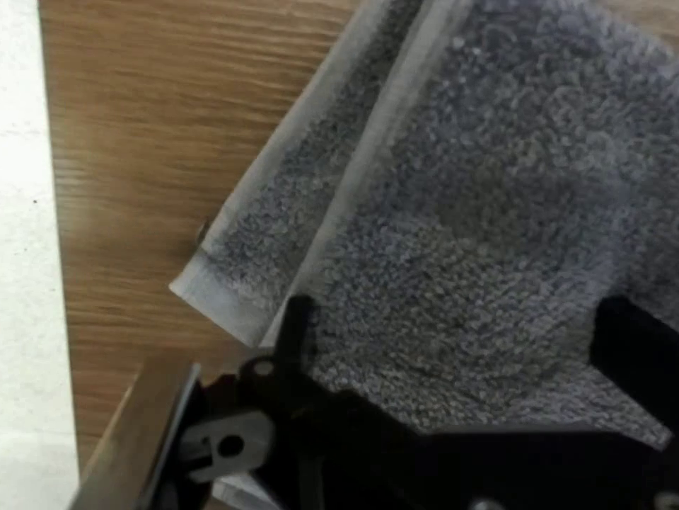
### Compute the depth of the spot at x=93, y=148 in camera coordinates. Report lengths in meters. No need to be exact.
0.17

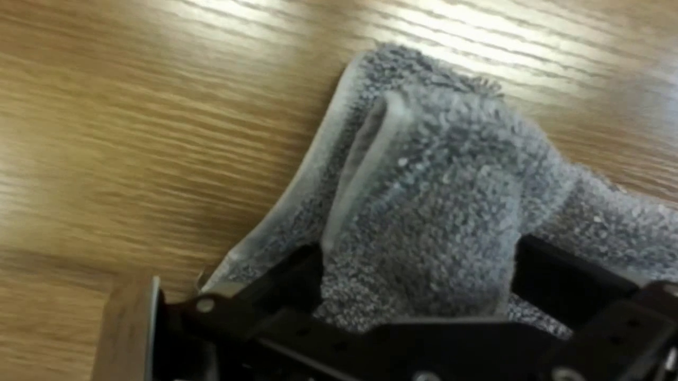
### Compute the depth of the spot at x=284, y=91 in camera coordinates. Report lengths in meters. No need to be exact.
0.14

